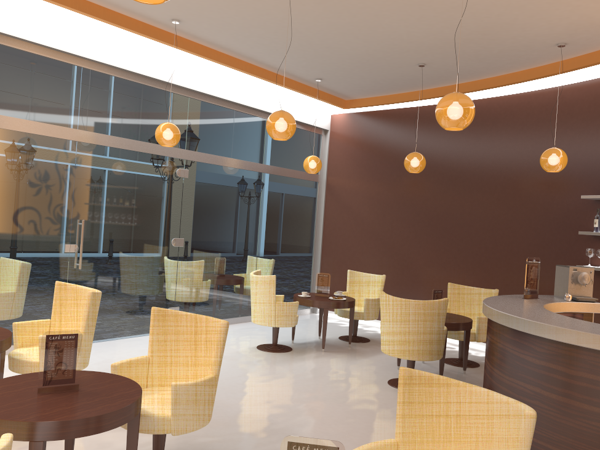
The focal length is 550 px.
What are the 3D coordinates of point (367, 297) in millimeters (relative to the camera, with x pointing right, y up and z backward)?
(1045, -1121, -8496)

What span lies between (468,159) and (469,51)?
2.07 metres

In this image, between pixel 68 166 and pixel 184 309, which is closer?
pixel 68 166

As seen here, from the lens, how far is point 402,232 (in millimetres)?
9290

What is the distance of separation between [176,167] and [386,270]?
4.01 m

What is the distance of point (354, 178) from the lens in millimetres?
9993

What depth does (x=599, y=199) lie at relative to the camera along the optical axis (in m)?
6.68

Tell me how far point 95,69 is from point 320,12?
9.50 ft

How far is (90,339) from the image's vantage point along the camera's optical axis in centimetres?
460

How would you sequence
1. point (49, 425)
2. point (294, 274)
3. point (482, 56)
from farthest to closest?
point (294, 274) → point (482, 56) → point (49, 425)

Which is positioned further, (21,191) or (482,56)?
(482,56)

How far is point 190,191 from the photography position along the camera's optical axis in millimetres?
7998

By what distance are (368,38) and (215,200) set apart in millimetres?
3348

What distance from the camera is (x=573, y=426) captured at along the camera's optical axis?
369cm

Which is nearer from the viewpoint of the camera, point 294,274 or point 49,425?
point 49,425

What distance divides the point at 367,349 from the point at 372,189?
3211 mm

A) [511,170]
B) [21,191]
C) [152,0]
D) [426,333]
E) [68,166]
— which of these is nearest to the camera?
[152,0]

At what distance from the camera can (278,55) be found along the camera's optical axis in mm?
7591

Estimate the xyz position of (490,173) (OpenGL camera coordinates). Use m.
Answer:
(2.87, 0.77, -8.20)

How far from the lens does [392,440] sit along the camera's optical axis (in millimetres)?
2634

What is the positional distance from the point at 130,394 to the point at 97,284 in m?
4.23

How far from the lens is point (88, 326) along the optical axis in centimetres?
452

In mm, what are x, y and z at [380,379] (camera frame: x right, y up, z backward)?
(902, -1741, -6148)
